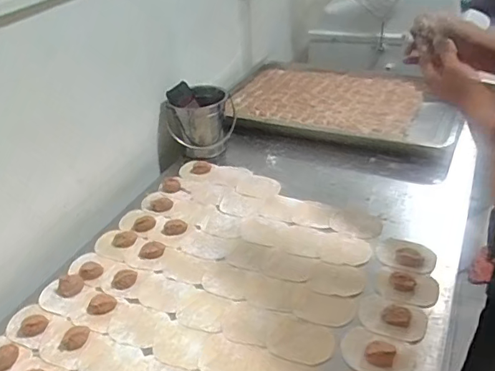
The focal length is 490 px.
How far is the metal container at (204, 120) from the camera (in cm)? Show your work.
Edge pixels: (201, 84), (201, 159)
Actual span ≈ 17.5 cm
Span in pixels = 159 - 84 = 75 px
Distance = focal length · actual span / span in pixels = 490 · 17.5 / 75 = 114.3 cm
